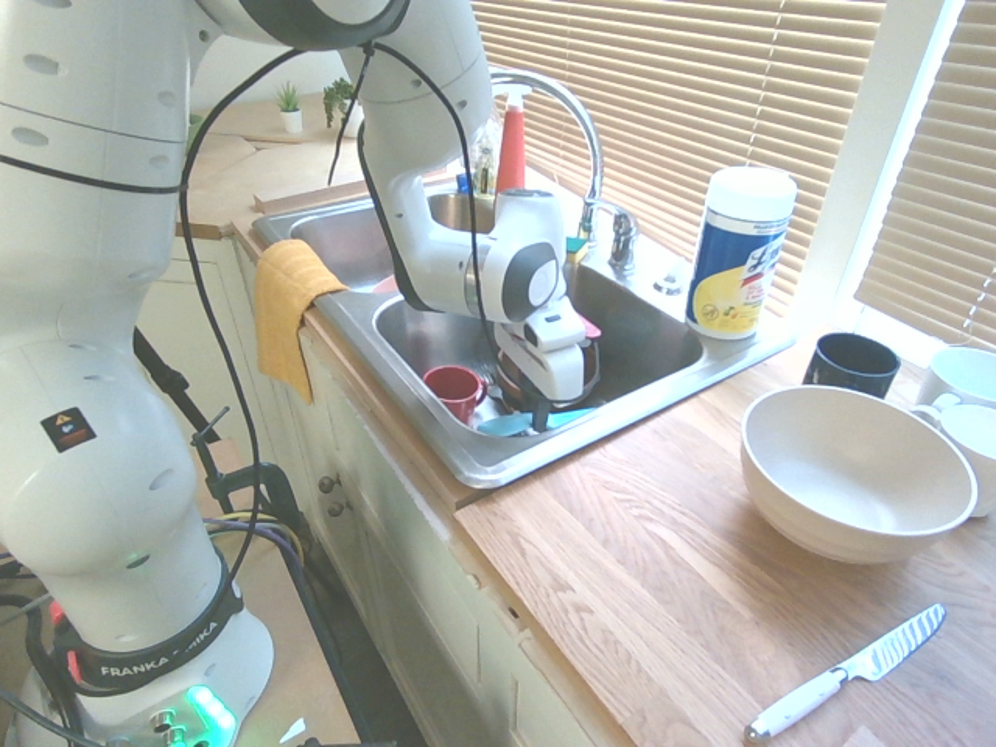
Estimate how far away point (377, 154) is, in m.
0.55
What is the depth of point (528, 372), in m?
0.84
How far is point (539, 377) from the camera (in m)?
0.81
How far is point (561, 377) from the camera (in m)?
0.76
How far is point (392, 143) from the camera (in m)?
0.52
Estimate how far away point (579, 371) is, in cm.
76.3
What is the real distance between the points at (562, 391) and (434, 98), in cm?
39.4
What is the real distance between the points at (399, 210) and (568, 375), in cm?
28.3
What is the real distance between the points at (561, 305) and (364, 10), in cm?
47.4
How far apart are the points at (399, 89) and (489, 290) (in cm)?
23.9
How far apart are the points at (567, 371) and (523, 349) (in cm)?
9.6
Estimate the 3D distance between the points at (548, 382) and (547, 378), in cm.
0.5
